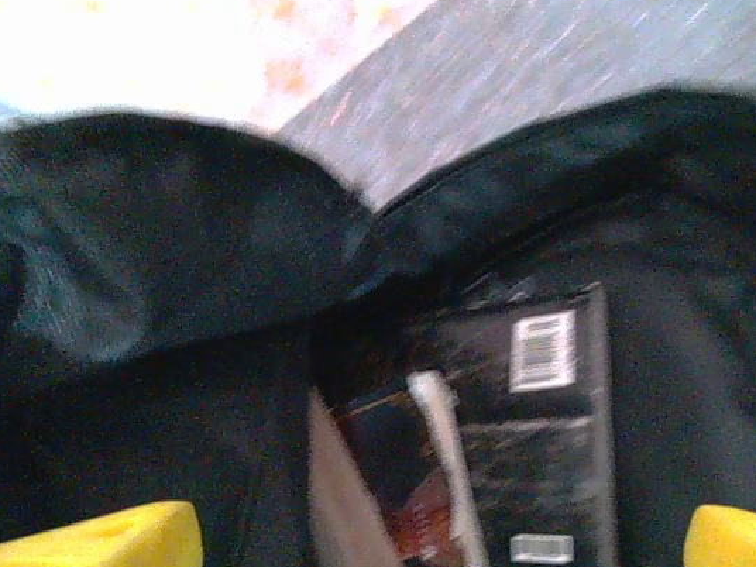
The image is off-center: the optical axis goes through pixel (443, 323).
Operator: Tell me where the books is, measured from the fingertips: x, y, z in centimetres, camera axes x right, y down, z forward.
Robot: (4.8, 2.5, 15.9)
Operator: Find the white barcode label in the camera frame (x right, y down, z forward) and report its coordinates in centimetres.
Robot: (5.0, 1.3, 27.3)
